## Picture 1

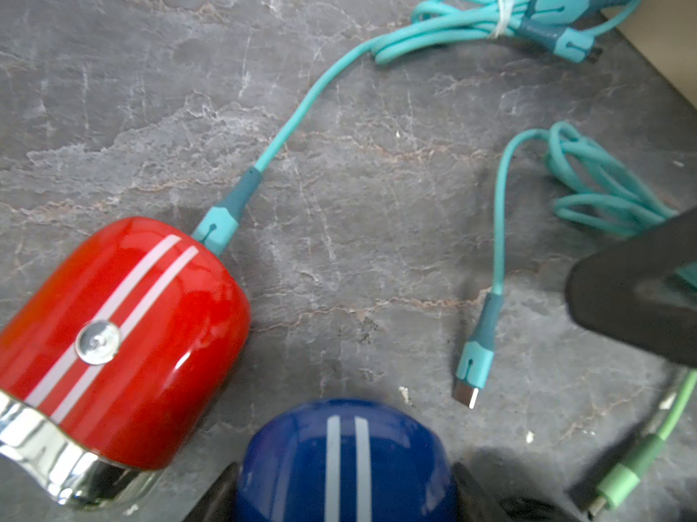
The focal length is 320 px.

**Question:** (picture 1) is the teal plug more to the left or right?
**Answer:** right

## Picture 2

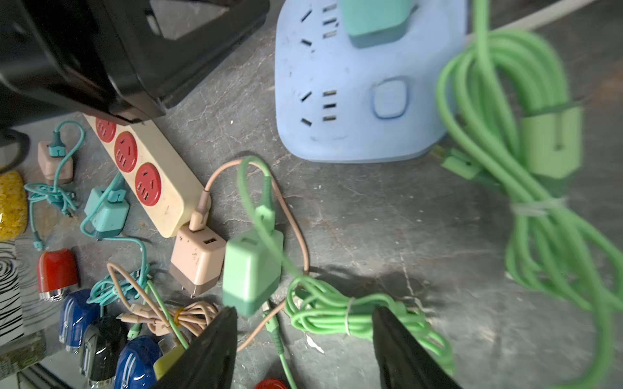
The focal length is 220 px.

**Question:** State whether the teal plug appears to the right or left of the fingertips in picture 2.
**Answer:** left

